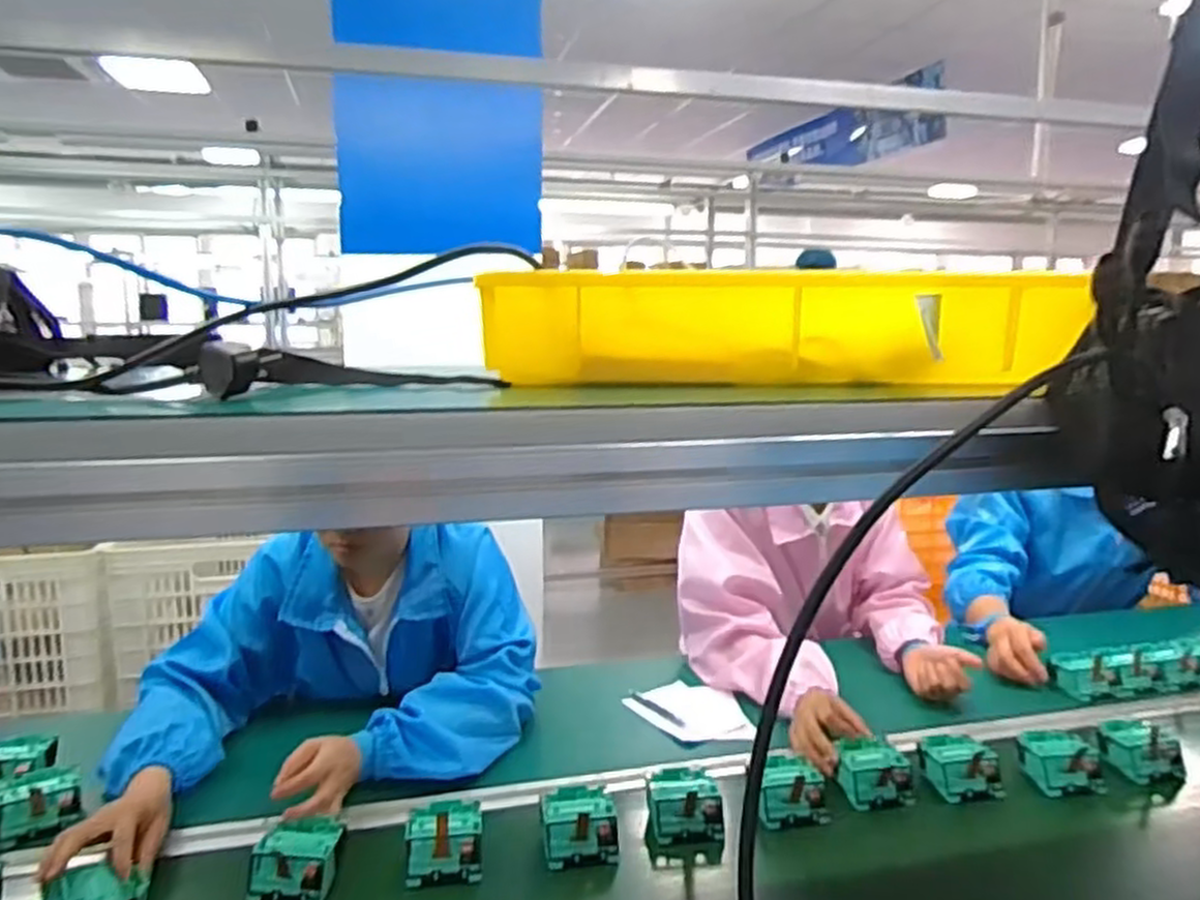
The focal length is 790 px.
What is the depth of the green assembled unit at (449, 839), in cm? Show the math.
Endpoints: (444, 801), (444, 885)
Physical span ≈ 8.5 cm
Apparent span = 885 − 801 = 84 px
Distance from the camera = focal length × physical span / apparent span = 790 × 8.5 / 84 = 79.9 cm
